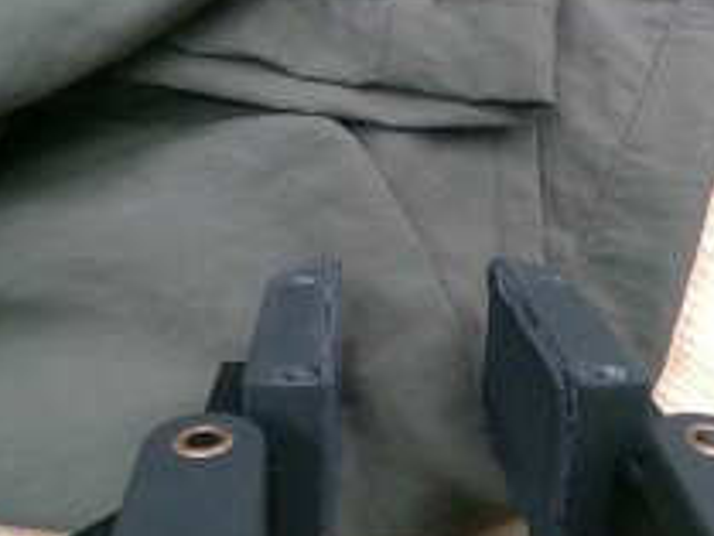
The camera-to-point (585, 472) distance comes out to 0.071 meters.
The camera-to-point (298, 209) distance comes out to 0.112 meters.
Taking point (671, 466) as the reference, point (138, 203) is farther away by 0.052 meters.
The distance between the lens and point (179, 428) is 0.068 meters.
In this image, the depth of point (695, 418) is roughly 0.069 meters.
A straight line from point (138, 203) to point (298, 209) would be 0.025 meters long.
